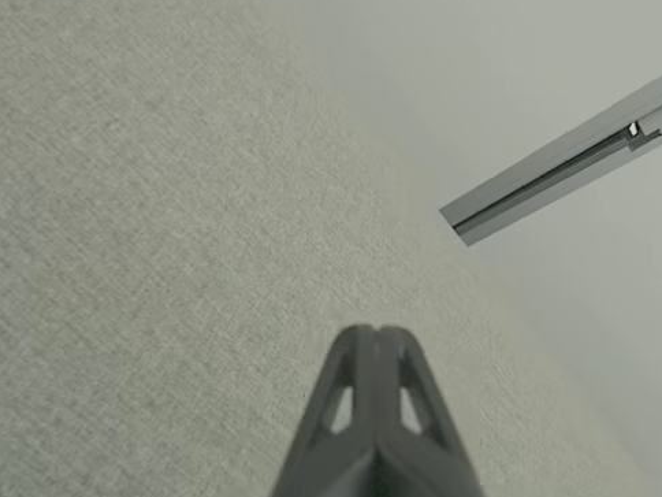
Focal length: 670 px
Input: The point at (x=204, y=170) and the point at (x=193, y=84): distance?
A: 4.9 cm B: 8.3 cm
Output: A
Input: For this photo, is the point at (x=90, y=30) or the point at (x=97, y=292) closer to the camera?
A: the point at (x=97, y=292) B: the point at (x=90, y=30)
Output: A
Input: Pick the nearer of the point at (x=204, y=170) and the point at (x=62, y=210).
A: the point at (x=204, y=170) B: the point at (x=62, y=210)
Output: B
Input: Is the point at (x=193, y=84) nearer the camera than the point at (x=374, y=212), or is it the reverse?
A: the point at (x=374, y=212) B: the point at (x=193, y=84)
Output: B
Input: Determine the distance from the point at (x=597, y=271) to the point at (x=90, y=30).
A: 66.8 cm B: 40.0 cm
Output: A
Input: Let me know the depth of the point at (x=597, y=271).
A: 125.4 cm B: 78.5 cm
Output: B
